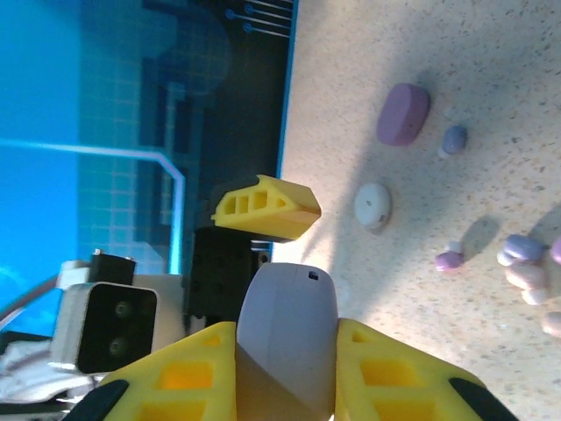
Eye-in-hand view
what is distance of the white round case at pixel (372, 206) to the camera
Answer in m. ~0.357 m
Report the depth value at pixel (145, 369). Answer in m. ~0.066 m
Is the mauve case at pixel (403, 114) less than 0.1 m from the camera? Reply YES or NO. NO
Can you measure the mauve case at pixel (403, 114) to pixel (211, 56) (m)? ~0.542 m
Say which is nearer to the lens: pixel (294, 275) or pixel (379, 45). pixel (294, 275)
